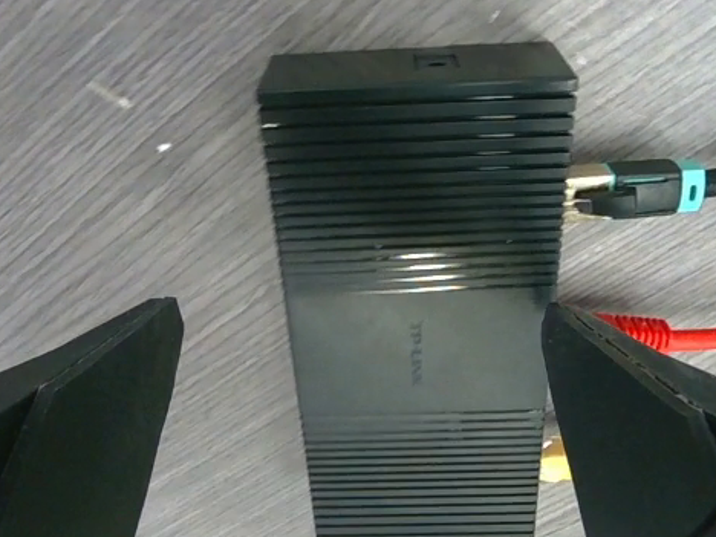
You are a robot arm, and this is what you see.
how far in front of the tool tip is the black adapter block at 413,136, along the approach ~22mm
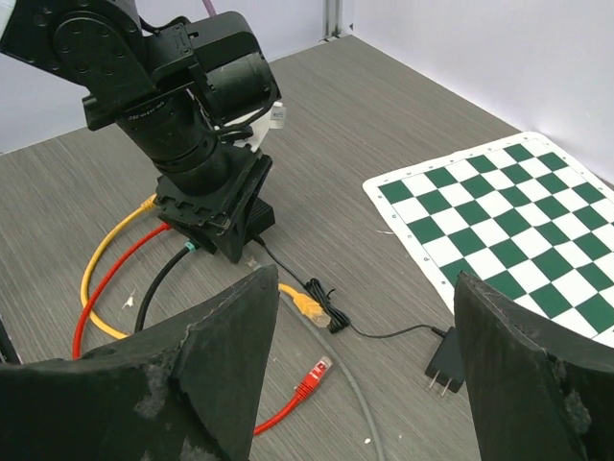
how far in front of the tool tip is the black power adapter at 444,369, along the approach ~67mm
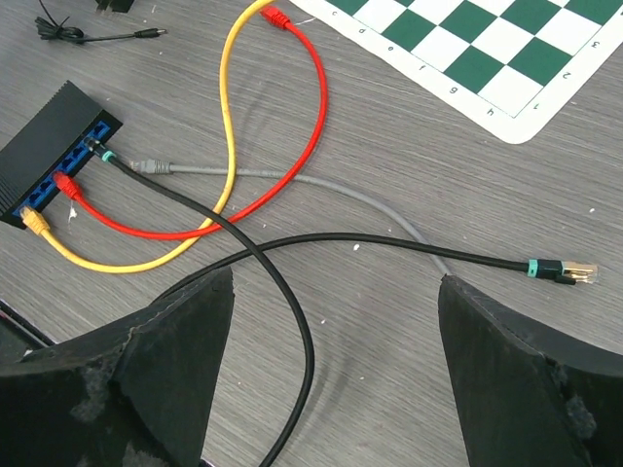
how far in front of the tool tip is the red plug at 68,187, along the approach ~198mm
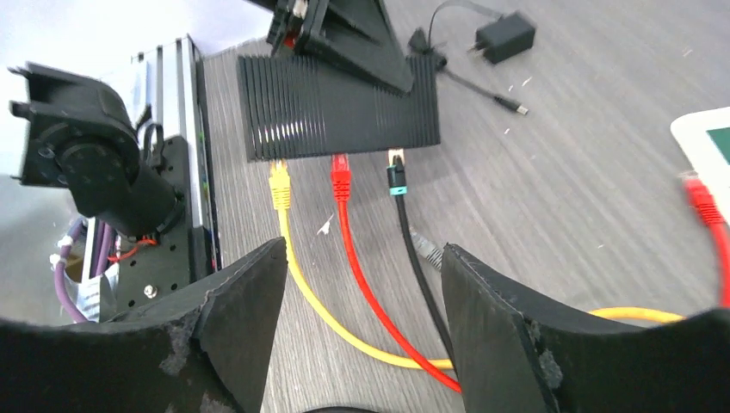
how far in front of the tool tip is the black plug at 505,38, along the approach ~284mm
